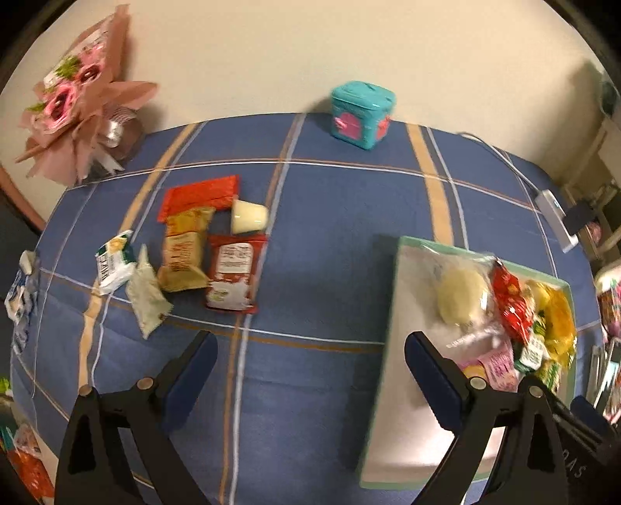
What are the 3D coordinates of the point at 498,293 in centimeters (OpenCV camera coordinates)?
(19.1, 2.6, 18.4)

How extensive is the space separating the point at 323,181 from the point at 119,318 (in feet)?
1.001

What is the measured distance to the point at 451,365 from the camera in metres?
0.075

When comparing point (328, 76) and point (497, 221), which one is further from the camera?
point (328, 76)

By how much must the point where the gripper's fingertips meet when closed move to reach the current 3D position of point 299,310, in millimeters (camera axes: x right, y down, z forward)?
(-9, 5, 87)

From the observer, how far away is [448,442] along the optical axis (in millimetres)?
150

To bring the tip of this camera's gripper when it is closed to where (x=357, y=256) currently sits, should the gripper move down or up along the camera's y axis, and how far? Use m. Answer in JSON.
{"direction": "up", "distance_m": 0.046}

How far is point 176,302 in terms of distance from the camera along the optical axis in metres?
0.223

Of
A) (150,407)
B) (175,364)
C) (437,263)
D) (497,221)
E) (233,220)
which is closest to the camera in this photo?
(150,407)

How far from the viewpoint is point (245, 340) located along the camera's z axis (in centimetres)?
20.7

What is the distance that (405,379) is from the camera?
183 mm

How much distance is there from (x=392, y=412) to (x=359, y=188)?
247 mm

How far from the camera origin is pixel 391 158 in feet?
1.002

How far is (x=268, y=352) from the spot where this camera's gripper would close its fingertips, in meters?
0.090

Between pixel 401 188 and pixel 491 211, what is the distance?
146 mm

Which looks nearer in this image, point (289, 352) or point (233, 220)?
point (289, 352)

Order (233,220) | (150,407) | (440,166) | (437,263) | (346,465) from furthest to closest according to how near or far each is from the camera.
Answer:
(440,166) > (233,220) > (437,263) > (346,465) > (150,407)

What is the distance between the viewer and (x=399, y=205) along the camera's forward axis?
0.266 metres

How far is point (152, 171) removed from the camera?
32.3cm

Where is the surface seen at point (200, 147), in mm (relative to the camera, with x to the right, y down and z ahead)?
(-185, -202, 337)

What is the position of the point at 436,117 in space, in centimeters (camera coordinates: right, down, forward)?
(23.6, -27.8, 33.5)

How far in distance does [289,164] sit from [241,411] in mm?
295

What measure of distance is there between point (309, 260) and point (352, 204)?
8.6 cm

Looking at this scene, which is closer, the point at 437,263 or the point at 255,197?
the point at 437,263

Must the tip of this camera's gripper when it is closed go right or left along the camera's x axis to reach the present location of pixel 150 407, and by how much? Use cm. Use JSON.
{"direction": "left", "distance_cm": 4.9}

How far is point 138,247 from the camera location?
0.839ft

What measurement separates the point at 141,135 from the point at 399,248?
56.8 centimetres
